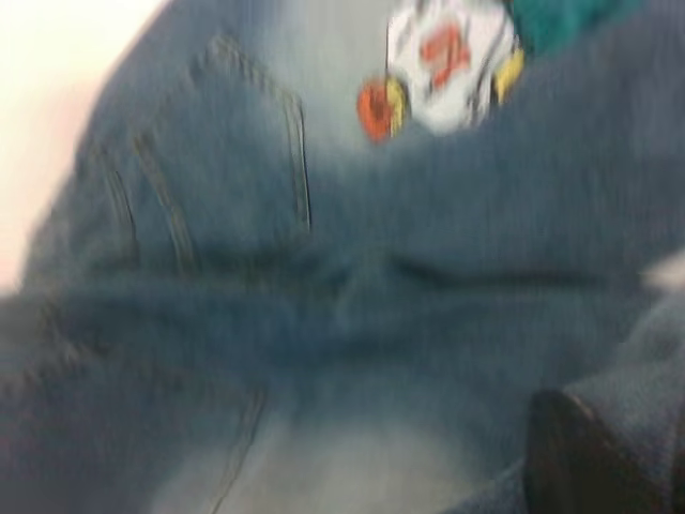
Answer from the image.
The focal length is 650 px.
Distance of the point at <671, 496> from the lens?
10.6 centimeters.
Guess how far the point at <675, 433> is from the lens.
Estimated at 10.7 centimeters.
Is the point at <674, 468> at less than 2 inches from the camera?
No
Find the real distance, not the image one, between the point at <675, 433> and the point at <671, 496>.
I'd say 1.0 centimeters.
